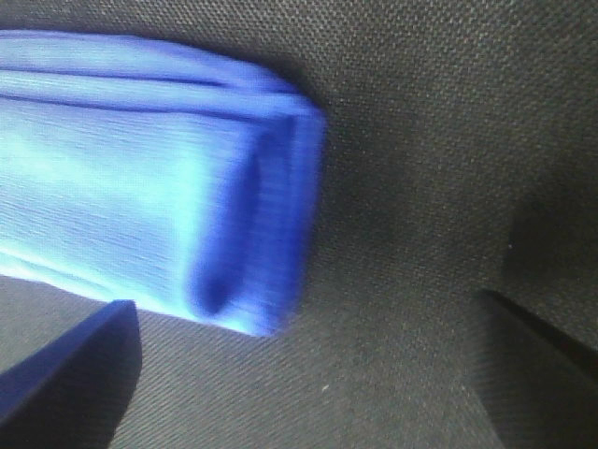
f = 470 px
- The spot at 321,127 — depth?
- 5.8 inches, roughly.
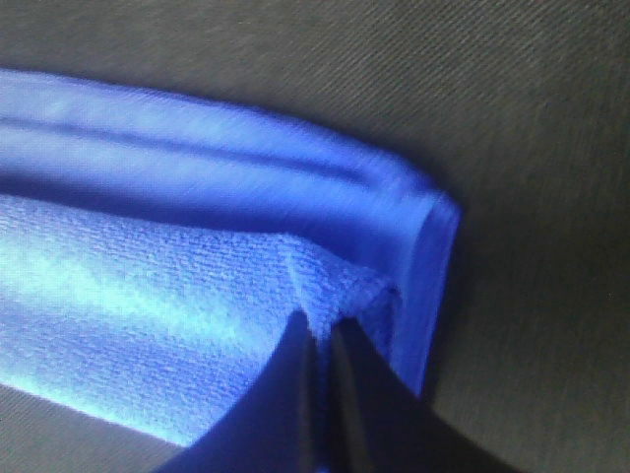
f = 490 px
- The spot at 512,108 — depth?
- 5.5 inches, roughly.
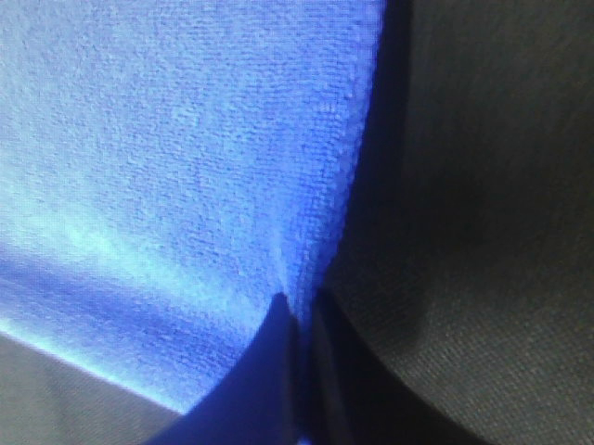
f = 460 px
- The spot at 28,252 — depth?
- 6.9 inches, roughly.
